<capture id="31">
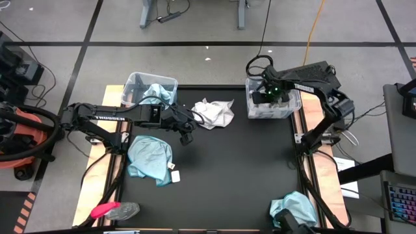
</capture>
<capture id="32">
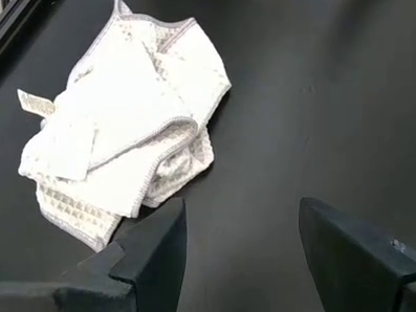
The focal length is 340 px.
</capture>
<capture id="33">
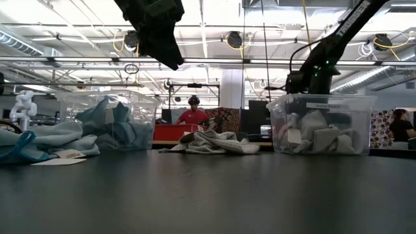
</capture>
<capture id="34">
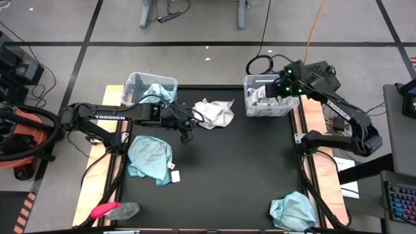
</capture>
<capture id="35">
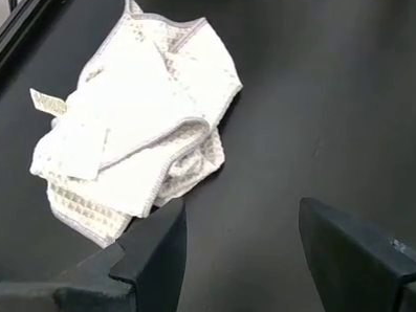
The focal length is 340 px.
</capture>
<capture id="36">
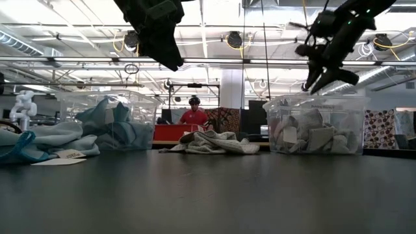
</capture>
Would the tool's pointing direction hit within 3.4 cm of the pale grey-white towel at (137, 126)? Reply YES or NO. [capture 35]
NO.
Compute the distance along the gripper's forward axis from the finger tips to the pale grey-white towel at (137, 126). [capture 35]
17.2 cm ahead.
